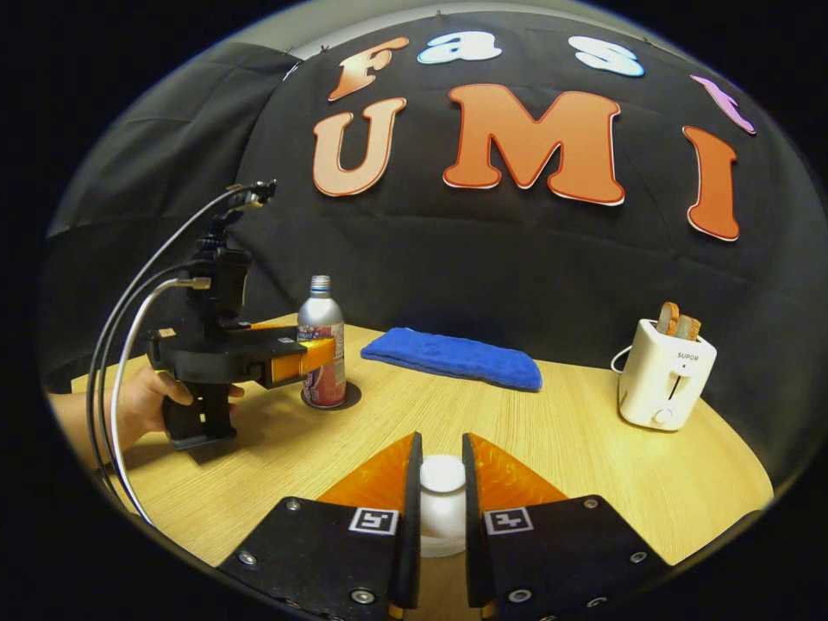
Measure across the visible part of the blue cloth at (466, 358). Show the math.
Actual span ≈ 34.5 cm
Opposite edges: (372, 342), (539, 372)
Span in the image = sqrt((539 - 372)^2 + (372 - 342)^2) = 170 px
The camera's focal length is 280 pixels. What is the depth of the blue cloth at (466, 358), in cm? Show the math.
Distance from the camera = focal length * actual span / span in the image = 280 * 34.5 / 170 = 56.8 cm
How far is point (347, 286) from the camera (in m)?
0.696
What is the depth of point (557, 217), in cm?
46.4
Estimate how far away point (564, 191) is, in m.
0.436
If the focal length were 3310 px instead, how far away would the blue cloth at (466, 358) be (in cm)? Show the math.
Distance from the camera = focal length * actual span / span in the image = 3310 * 34.5 / 170 = 671.7 cm
